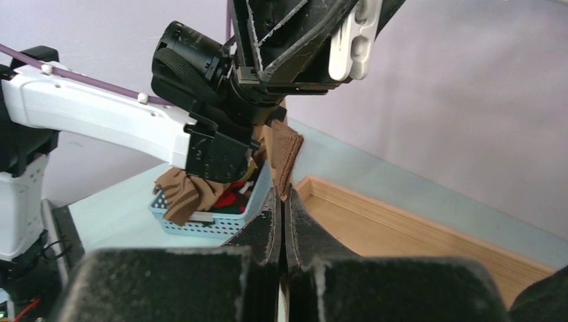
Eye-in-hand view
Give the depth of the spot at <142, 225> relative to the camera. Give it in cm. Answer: 65.7 centimeters
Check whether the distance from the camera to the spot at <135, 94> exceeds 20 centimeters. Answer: yes
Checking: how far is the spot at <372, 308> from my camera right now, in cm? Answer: 2.9 centimeters
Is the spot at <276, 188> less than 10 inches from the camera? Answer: yes
